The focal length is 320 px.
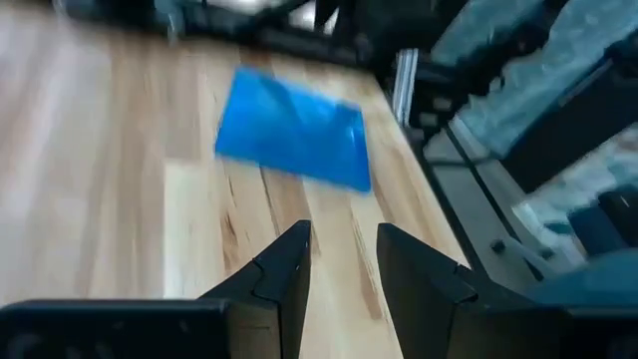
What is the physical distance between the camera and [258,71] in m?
0.441

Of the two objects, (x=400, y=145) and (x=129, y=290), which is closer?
(x=129, y=290)

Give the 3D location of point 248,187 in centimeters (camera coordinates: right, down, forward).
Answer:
(-7.2, 0.5, 32.0)

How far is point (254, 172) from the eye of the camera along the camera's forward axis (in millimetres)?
335

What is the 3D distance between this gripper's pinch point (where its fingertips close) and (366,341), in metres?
0.202

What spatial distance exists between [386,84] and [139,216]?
0.429m

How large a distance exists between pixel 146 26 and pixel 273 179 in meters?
0.259

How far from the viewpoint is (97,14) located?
36.9 centimetres

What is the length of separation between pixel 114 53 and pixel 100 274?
257 mm

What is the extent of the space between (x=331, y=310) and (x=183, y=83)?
296mm

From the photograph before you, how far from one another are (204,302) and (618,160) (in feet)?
7.492

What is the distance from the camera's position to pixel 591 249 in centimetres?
126.9

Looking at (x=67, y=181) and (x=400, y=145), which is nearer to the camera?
(x=67, y=181)

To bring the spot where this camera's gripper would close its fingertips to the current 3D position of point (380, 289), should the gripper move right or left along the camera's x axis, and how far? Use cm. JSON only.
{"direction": "right", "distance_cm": 4.7}

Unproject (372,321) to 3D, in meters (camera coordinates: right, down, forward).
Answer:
(0.045, 0.124, 0.286)

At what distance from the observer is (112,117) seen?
30.6 centimetres

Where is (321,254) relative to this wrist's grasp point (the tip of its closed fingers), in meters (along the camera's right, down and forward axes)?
(-0.010, 0.050, 0.197)

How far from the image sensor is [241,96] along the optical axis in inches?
15.63

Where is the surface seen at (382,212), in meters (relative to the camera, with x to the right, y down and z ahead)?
(0.070, 0.035, 0.372)

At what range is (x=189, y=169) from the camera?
0.306m

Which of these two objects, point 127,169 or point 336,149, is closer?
point 127,169

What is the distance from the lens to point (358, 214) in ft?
1.168

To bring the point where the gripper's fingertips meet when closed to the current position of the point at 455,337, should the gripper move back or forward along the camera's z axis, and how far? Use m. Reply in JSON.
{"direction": "back", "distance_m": 0.050}

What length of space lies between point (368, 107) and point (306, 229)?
1.407 ft

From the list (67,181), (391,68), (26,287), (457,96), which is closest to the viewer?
(26,287)

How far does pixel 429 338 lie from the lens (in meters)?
0.070

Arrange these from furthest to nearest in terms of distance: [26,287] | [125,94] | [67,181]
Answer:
[125,94] > [67,181] > [26,287]
